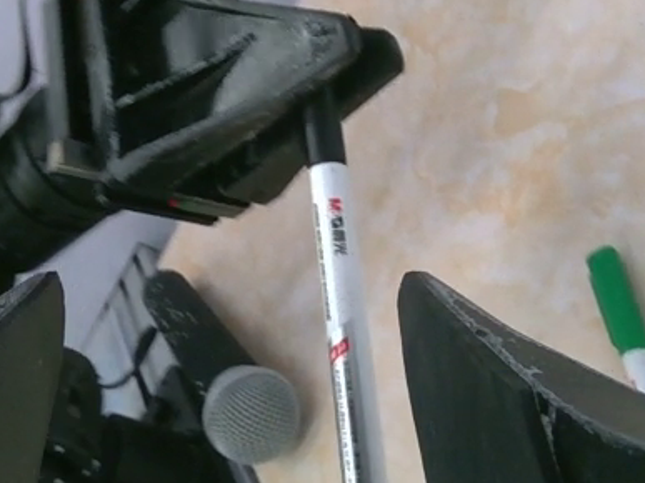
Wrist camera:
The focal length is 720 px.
Q: depth from camera for the point at column 202, row 283
(Unit: cm)
A: Roughly 57.6 centimetres
Q: depth from camera for the point at column 220, row 272
(Unit: cm)
A: Roughly 55.4 centimetres
Q: depth from camera for the point at column 205, row 287
(Unit: cm)
A: Roughly 56.6 centimetres
Q: depth from camera for the point at column 372, row 318
(Unit: cm)
A: Roughly 38.7 centimetres
Q: depth from camera for the point at column 492, row 157
(Unit: cm)
A: Roughly 35.8 centimetres
Q: depth from camera for the point at column 195, row 202
(Unit: cm)
A: Roughly 23.4 centimetres
